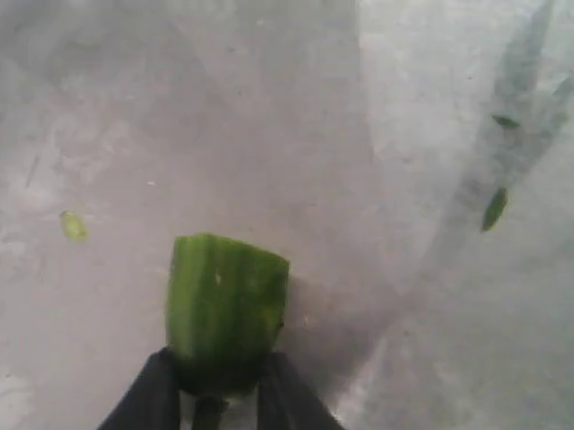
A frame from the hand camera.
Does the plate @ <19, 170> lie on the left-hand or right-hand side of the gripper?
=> That's left.
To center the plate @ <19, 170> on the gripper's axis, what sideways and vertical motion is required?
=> Go 0.052m left and 0.039m up.
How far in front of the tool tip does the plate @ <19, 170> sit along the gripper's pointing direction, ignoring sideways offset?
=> Approx. 0.044m.
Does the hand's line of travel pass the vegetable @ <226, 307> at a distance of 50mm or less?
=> Yes
